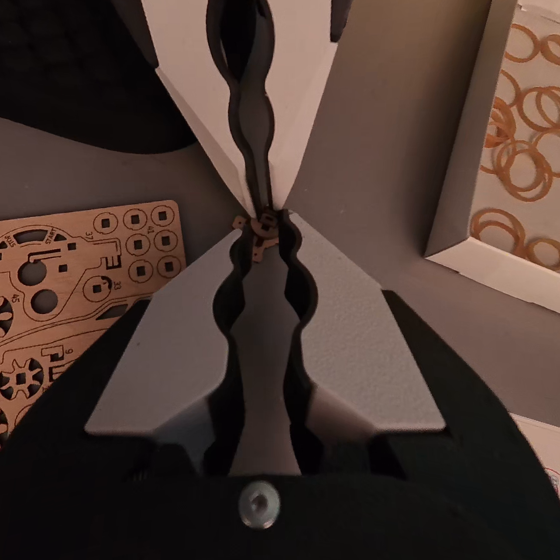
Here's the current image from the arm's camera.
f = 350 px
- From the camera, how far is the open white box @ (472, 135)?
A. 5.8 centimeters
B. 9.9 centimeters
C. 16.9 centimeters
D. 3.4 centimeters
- C.
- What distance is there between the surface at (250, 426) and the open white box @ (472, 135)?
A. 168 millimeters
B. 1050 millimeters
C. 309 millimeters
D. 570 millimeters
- A.
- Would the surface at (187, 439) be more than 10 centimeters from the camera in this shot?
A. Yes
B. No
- B.
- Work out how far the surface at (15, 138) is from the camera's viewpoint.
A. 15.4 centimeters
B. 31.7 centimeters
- A.
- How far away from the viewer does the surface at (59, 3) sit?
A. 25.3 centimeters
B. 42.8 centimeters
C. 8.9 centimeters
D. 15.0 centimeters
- D.
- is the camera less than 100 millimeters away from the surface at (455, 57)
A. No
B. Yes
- A.
